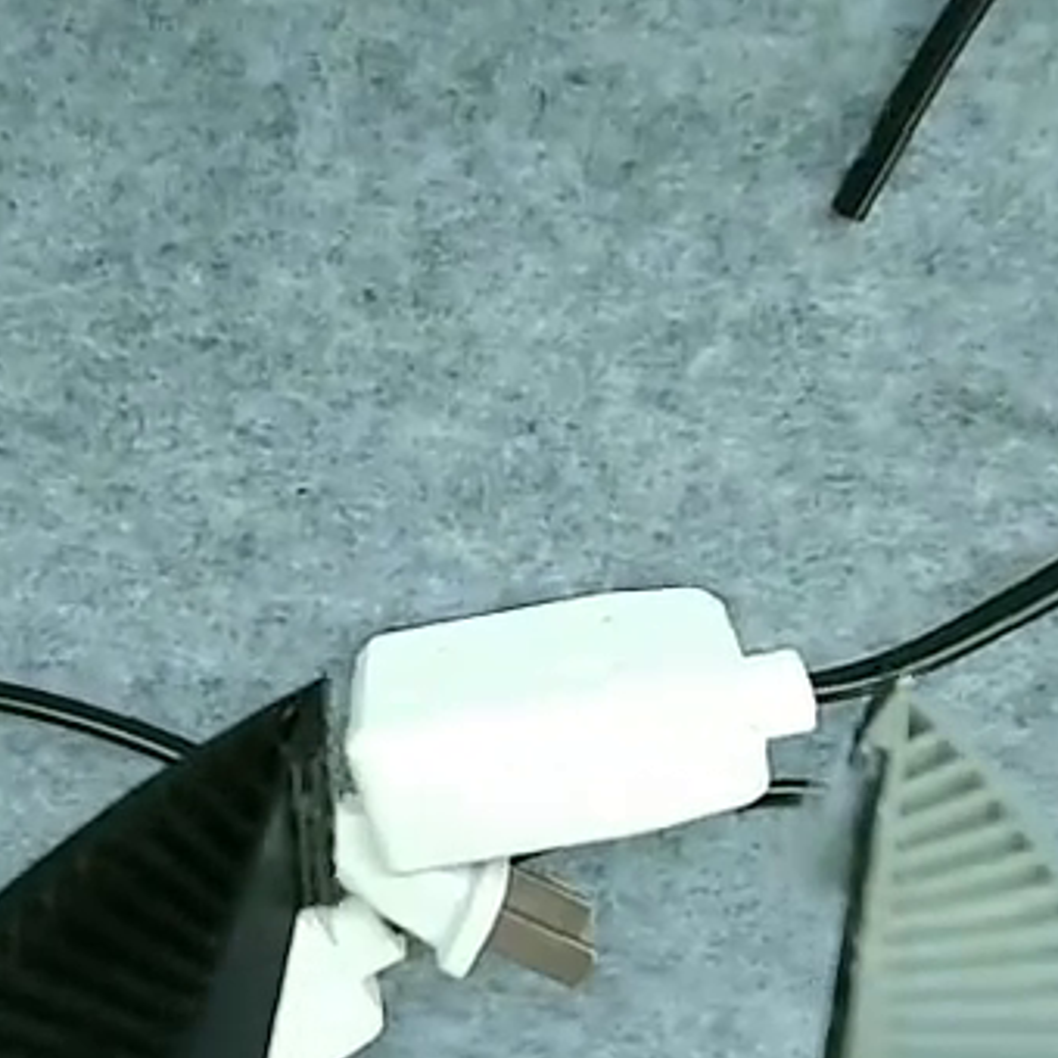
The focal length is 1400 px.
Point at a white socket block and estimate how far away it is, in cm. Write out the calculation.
Pixel: (589, 717)
Edges: (557, 602), (600, 837)
Apparent size = sqrt((600 - 557)^2 + (837 - 602)^2) = 239 px
Physical size ≈ 3.0 cm
Depth = focal length * physical size / apparent size = 1400 * 3.0 / 239 = 17.6 cm
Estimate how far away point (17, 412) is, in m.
0.17
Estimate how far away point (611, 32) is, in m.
0.15
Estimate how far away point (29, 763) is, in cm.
19.8
